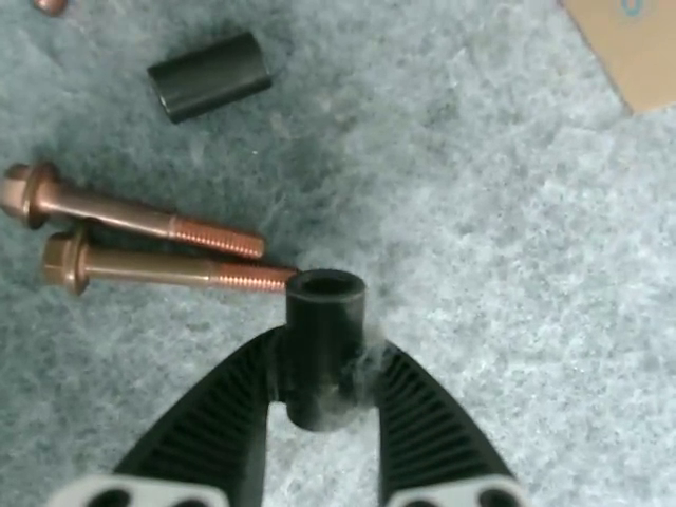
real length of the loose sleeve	3.3 cm.
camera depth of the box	16.6 cm.
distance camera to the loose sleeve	14.1 cm.
